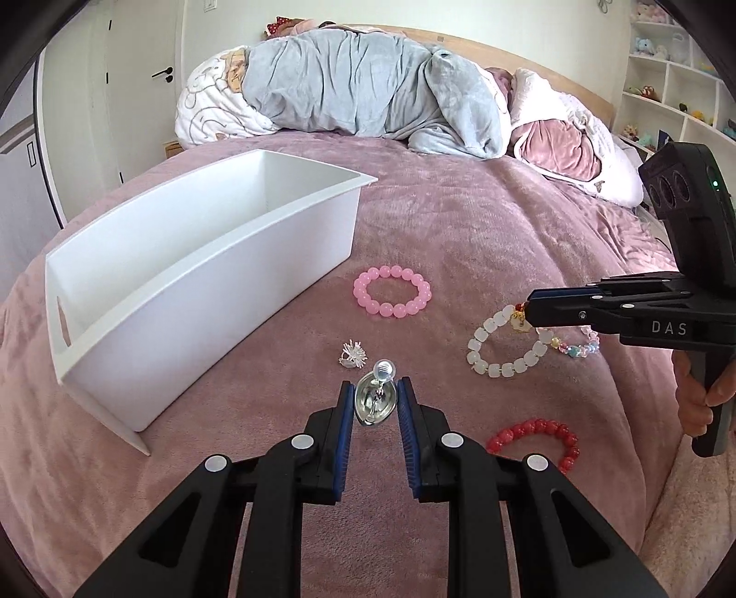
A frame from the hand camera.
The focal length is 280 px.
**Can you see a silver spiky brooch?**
Yes

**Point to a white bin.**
(207, 276)

